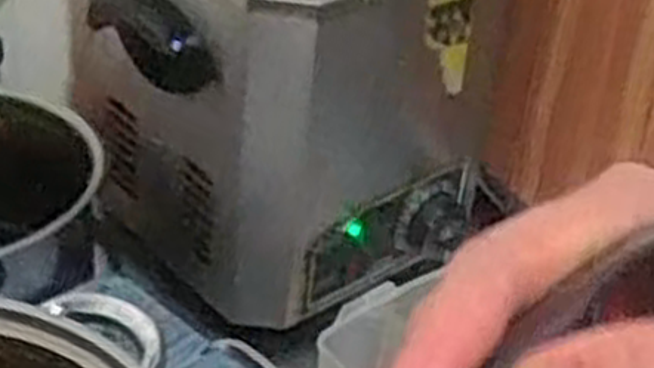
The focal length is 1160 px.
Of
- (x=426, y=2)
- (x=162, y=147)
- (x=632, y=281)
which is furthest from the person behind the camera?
(x=162, y=147)

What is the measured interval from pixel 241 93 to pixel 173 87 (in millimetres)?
61

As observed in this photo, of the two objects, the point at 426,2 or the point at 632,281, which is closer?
the point at 632,281

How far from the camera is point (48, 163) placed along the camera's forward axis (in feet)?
2.512

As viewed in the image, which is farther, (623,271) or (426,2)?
(426,2)

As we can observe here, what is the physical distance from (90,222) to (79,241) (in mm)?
17

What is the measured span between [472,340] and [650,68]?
1.466 ft

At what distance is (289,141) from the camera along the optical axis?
2.162 feet

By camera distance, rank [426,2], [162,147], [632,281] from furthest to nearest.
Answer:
[162,147]
[426,2]
[632,281]

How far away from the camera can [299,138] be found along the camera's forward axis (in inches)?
25.91

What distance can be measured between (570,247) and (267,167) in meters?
0.435

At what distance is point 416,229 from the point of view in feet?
2.404

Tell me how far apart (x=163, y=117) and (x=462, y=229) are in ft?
0.661

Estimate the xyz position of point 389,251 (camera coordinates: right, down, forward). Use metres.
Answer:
(0.040, 0.043, 0.727)

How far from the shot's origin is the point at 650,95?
0.655m

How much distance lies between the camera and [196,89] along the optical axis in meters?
0.666

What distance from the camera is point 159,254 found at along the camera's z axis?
75.1 centimetres

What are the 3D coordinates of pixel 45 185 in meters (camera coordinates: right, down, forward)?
(-0.181, 0.001, 0.771)

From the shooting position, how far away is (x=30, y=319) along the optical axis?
0.501 m

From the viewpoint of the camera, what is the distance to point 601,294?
23.3cm

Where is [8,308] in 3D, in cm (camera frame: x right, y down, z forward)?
(-13.3, 5.2, 50.3)

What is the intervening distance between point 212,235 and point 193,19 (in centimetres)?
13.8
